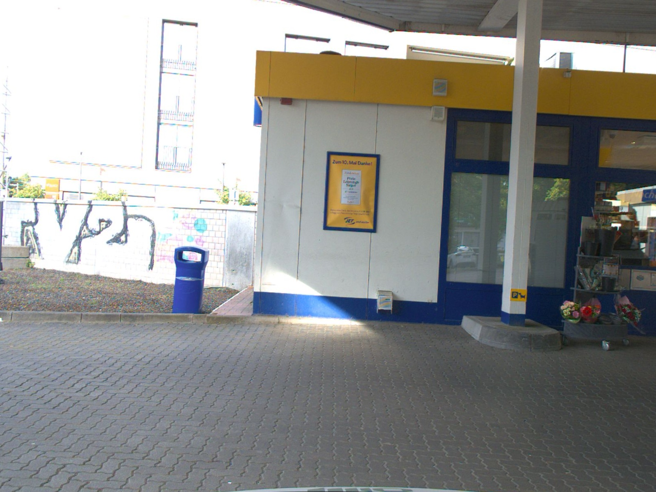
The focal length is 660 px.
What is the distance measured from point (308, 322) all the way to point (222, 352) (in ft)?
6.71

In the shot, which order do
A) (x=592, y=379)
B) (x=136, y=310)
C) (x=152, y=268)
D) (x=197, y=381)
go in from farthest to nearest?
(x=152, y=268) > (x=136, y=310) > (x=592, y=379) > (x=197, y=381)

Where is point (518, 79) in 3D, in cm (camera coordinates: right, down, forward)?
(249, -206, 863)

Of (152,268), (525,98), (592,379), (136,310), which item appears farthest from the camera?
(152,268)

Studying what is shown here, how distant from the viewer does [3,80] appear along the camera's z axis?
17493 millimetres

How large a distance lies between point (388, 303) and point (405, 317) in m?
0.36

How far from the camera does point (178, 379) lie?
6.24 meters

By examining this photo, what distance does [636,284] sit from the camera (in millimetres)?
9309

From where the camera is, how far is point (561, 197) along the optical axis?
9387 mm

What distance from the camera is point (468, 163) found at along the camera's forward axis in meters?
9.27

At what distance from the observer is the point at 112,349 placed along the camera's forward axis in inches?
296

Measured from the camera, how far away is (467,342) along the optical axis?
8032 millimetres

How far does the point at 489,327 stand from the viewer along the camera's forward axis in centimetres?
813

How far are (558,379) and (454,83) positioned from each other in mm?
4268

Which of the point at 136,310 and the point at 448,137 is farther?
the point at 136,310

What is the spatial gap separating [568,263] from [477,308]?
1419mm

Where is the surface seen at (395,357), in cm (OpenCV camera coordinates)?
(75, 118, 737)

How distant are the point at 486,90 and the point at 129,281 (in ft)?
31.8

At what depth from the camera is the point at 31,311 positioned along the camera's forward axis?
9632 mm

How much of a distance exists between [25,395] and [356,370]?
3.05 meters

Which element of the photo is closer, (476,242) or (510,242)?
(510,242)

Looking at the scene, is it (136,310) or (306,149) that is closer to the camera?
(306,149)

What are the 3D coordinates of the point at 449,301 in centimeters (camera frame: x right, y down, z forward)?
(170, 75, 933)
